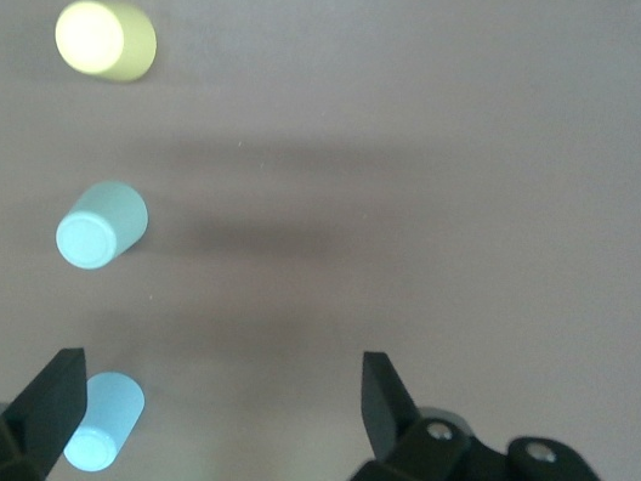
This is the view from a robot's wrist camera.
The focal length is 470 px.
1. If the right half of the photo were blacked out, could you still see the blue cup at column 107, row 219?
yes
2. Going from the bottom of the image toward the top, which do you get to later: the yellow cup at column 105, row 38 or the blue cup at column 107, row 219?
the yellow cup
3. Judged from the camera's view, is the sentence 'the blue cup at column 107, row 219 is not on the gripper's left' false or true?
false
